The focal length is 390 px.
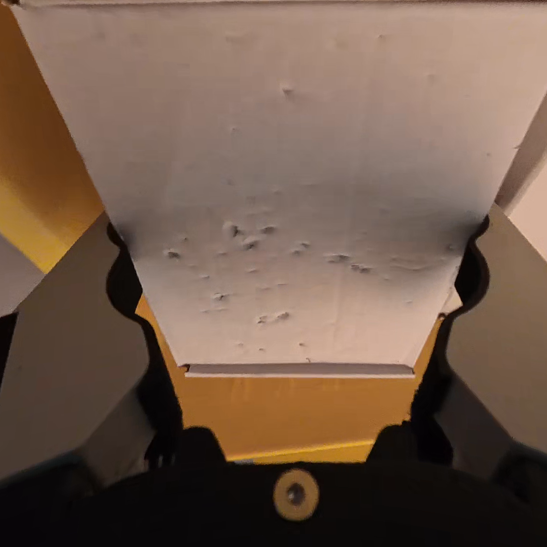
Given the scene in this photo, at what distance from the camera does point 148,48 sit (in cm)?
7.4

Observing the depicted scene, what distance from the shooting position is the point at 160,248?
0.12 metres

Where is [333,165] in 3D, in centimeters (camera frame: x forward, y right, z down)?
(9.2, 1.5, -2.7)

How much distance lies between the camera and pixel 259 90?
79mm

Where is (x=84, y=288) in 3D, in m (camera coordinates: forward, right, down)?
(0.094, -0.043, 0.002)

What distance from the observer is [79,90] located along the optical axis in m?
0.08

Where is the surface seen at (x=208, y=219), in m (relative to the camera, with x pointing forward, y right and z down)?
(0.108, -0.018, -0.016)

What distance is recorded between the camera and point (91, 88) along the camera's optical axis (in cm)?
8.1

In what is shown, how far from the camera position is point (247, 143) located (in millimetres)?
89

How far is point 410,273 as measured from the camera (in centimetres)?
12.2

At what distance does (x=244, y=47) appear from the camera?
7.2 cm

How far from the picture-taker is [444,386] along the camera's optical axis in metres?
0.07

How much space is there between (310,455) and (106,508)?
0.590 feet
